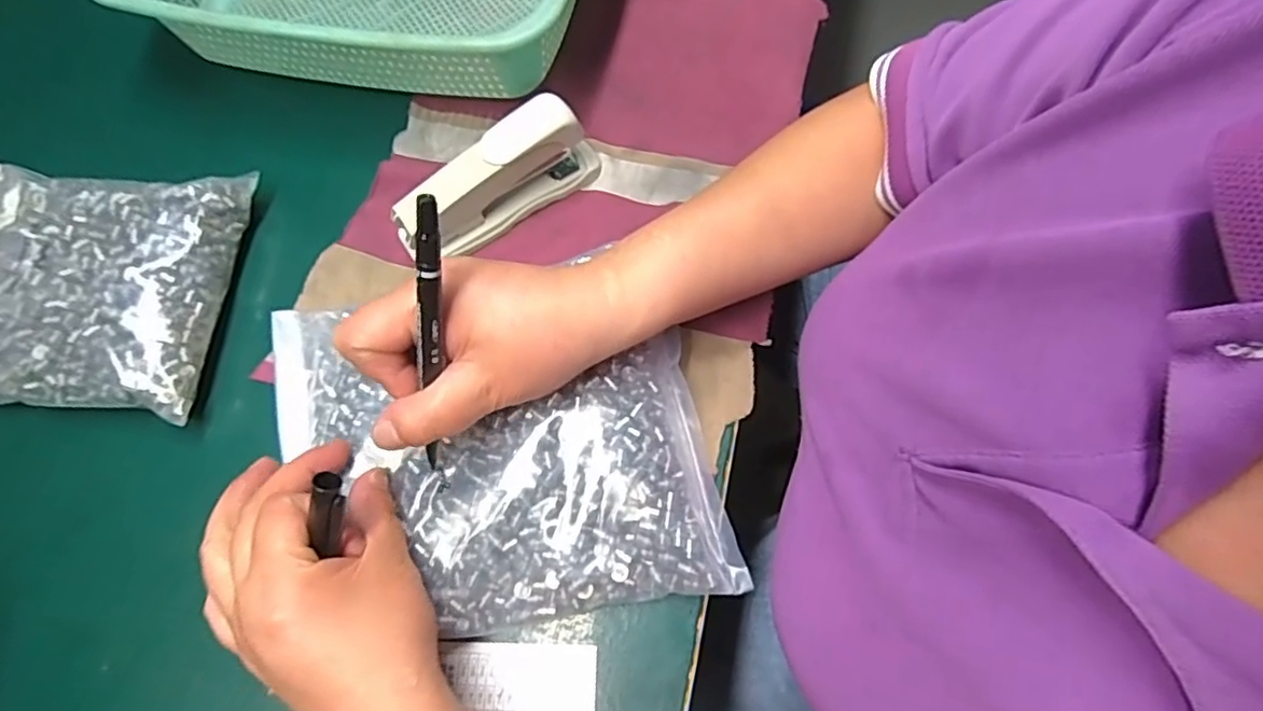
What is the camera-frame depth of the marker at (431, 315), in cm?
25.8
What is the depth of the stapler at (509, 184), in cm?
36.9
